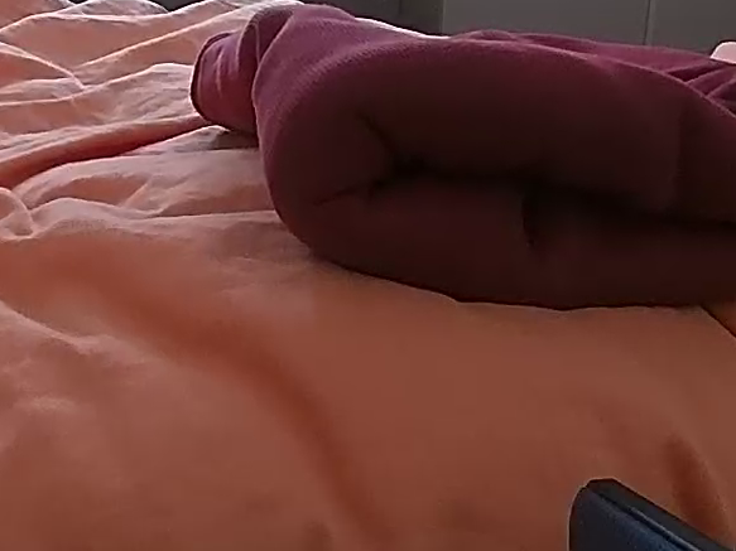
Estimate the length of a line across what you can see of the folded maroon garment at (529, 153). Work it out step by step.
True span ≈ 7.5 cm
Edge pixels: (513, 306), (543, 36)
Span in the image = √((543 − 513)² + (306 − 36)²) = 272 px
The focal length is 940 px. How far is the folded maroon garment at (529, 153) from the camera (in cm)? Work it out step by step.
Distance = focal length × true span / span in the image = 940 × 7.5 / 272 = 25.9 cm
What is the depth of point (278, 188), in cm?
24.0
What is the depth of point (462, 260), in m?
0.25
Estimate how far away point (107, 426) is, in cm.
19.9
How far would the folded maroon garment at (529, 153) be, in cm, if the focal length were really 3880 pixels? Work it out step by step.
Distance = focal length × true span / span in the image = 3880 × 7.5 / 272 = 107.0 cm
